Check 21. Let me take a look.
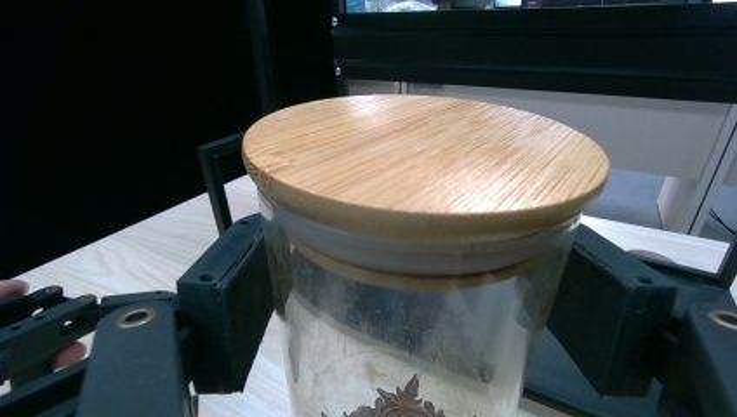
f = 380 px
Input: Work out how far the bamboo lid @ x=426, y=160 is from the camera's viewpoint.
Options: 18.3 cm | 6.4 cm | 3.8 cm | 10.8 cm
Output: 6.4 cm
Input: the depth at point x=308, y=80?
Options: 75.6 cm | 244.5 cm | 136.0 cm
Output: 136.0 cm
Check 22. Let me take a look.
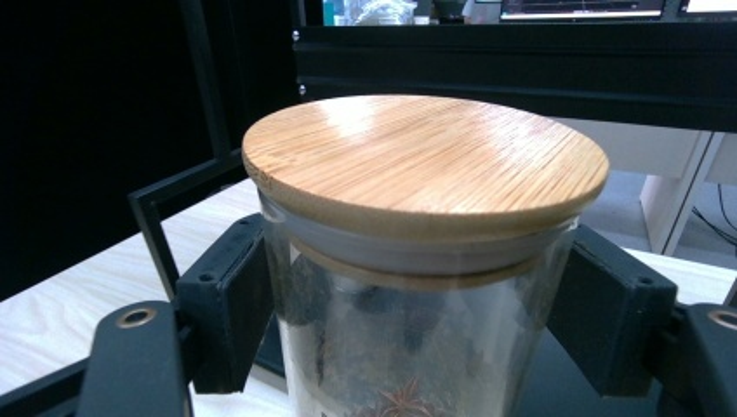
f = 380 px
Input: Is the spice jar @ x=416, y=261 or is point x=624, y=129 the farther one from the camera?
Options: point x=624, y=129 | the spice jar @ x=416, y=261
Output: point x=624, y=129
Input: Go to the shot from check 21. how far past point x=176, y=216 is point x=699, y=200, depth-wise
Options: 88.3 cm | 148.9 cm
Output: 88.3 cm
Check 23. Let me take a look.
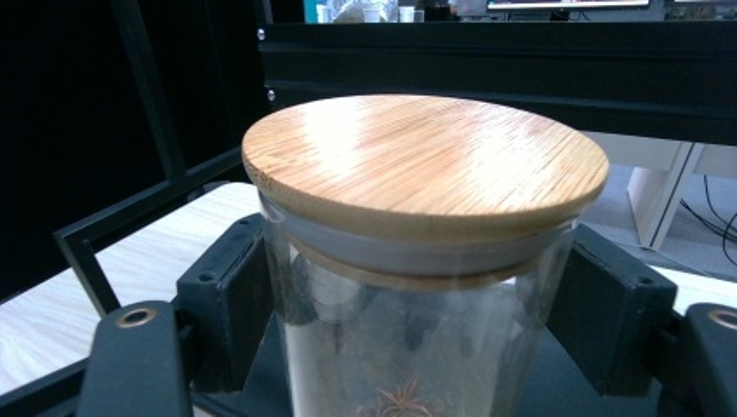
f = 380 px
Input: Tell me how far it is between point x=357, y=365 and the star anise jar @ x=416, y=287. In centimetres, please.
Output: 2.0 cm
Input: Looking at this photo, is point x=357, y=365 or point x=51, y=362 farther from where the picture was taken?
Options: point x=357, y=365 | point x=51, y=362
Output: point x=51, y=362
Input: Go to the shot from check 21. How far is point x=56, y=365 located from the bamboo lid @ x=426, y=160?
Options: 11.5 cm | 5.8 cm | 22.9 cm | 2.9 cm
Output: 22.9 cm
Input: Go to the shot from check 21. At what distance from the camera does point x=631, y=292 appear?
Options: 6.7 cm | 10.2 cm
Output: 6.7 cm
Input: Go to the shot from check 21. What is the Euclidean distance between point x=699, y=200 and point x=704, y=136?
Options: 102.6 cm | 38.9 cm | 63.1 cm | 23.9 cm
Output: 23.9 cm
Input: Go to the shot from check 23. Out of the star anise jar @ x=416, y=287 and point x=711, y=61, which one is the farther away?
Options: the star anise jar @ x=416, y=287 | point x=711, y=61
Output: point x=711, y=61
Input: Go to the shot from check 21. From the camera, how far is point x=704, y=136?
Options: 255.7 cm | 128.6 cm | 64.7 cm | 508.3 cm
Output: 128.6 cm
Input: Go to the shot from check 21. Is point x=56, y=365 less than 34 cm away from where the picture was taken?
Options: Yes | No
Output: Yes
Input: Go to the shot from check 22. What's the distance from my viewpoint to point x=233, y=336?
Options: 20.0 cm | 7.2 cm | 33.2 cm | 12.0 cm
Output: 7.2 cm
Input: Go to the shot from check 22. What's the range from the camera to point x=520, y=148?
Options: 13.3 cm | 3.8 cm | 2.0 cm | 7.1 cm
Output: 7.1 cm
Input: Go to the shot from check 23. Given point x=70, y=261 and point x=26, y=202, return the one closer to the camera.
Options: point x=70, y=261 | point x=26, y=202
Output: point x=70, y=261
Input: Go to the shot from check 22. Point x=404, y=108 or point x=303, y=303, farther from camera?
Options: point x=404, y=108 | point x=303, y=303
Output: point x=404, y=108
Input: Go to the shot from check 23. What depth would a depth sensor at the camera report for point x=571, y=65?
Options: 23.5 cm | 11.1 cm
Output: 23.5 cm
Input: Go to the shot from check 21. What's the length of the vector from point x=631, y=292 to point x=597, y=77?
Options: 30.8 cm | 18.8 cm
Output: 30.8 cm
